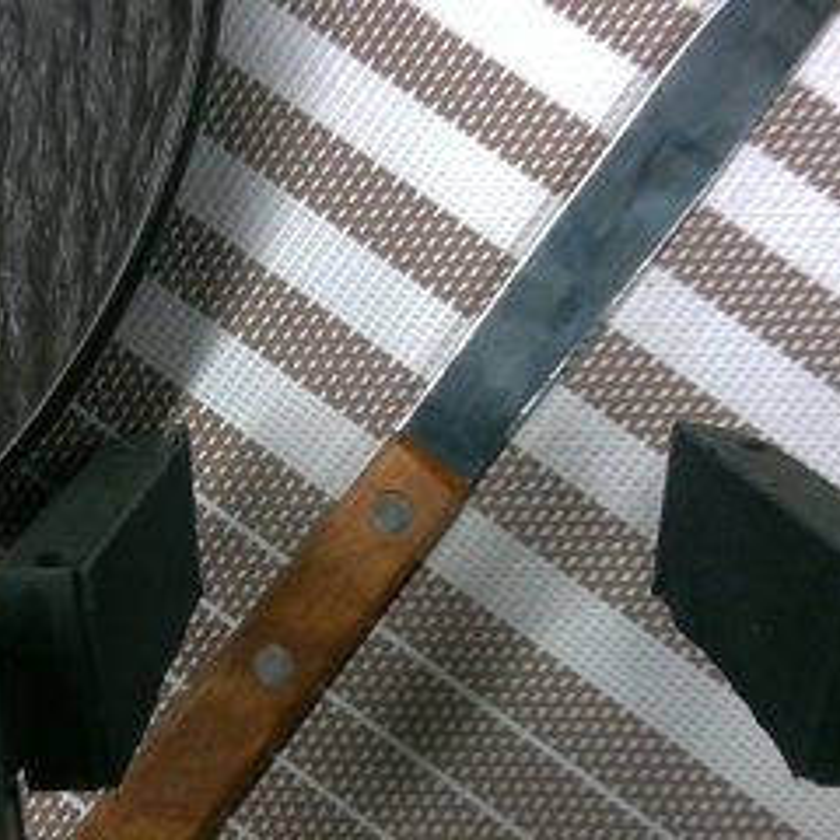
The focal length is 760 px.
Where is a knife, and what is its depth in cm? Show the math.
Location: (243, 705)
Opposite edges: (429, 397), (498, 450)
Size in pixels = √((498 - 429)² + (450 - 397)²) = 87 px
True size ≈ 1.3 cm
Depth = focal length · true size / size in pixels = 760 · 1.3 / 87 = 11.4 cm
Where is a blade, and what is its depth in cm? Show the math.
Location: (722, 78)
Opposite edges: (581, 188), (657, 245)
Size in pixels = √((657 - 581)² + (245 - 188)²) = 95 px
True size ≈ 1.4 cm
Depth = focal length · true size / size in pixels = 760 · 1.4 / 95 = 11.2 cm
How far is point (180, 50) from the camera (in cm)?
10.4
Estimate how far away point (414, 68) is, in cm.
12.0
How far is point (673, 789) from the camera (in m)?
0.120
